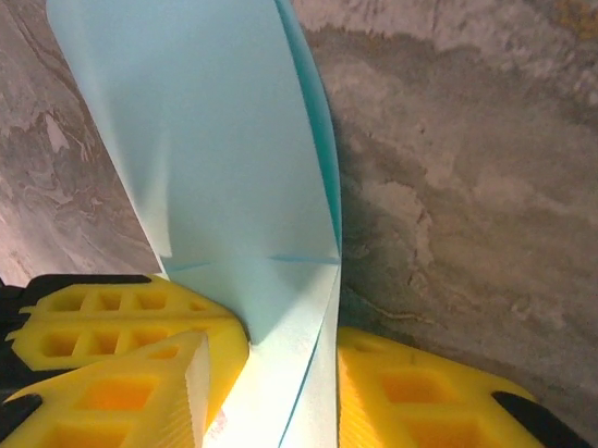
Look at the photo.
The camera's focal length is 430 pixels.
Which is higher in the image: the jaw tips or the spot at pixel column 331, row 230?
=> the spot at pixel column 331, row 230
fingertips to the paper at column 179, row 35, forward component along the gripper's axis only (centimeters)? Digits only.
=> 4.4
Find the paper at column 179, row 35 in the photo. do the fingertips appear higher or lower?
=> lower
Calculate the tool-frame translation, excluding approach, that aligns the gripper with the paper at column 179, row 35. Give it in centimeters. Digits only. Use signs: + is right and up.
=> -2.2, 6.1
